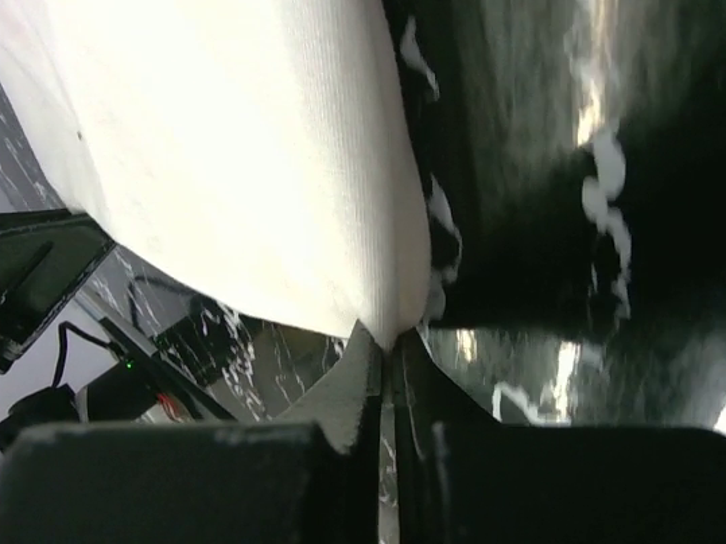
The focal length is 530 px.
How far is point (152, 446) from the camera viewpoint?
0.114 ft

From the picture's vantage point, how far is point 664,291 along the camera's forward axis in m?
0.088

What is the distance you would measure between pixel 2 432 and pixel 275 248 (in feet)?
1.608

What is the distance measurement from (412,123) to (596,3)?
0.145ft

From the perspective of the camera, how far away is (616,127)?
7.8 cm

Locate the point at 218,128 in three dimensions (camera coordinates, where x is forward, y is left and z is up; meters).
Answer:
(0.146, 0.039, 0.039)

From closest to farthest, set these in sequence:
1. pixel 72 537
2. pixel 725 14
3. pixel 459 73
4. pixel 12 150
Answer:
pixel 72 537 → pixel 725 14 → pixel 459 73 → pixel 12 150

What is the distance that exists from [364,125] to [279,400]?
0.766 feet

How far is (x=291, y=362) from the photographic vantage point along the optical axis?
0.252 meters

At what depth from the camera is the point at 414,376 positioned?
0.100 m

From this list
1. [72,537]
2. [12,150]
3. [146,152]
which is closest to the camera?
[72,537]

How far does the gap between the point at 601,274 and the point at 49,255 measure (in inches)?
10.71

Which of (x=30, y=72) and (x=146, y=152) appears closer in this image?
(x=146, y=152)

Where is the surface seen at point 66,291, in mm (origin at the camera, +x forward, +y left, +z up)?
(284, 155, -10)

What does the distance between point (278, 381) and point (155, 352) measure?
11.90 inches

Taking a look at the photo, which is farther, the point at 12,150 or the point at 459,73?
the point at 12,150

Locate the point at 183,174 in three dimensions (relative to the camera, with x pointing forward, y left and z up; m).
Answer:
(0.178, 0.059, 0.032)

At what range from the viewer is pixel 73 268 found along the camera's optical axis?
0.926ft

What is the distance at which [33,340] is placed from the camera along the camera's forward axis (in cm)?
28.0

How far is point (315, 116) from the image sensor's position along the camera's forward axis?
0.110m

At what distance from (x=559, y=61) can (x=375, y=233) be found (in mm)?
51

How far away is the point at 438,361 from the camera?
156mm

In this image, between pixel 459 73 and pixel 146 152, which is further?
pixel 146 152
